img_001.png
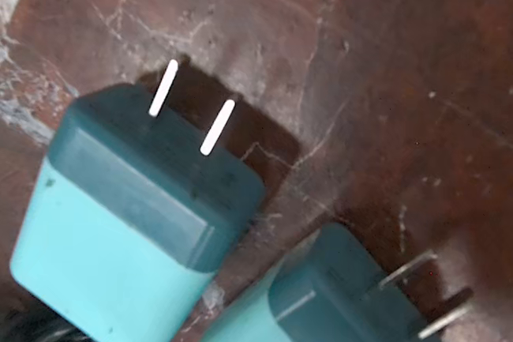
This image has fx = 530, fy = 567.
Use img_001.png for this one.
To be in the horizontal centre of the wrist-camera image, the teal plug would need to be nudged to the right.
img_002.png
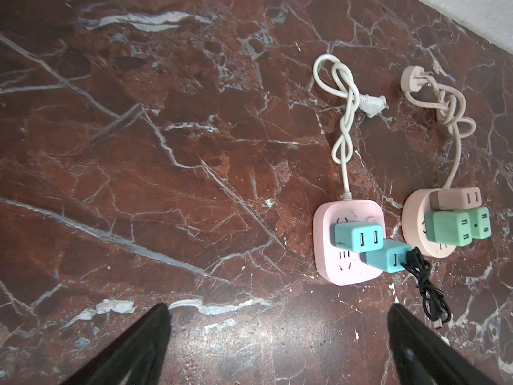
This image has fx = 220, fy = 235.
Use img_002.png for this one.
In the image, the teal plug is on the right.
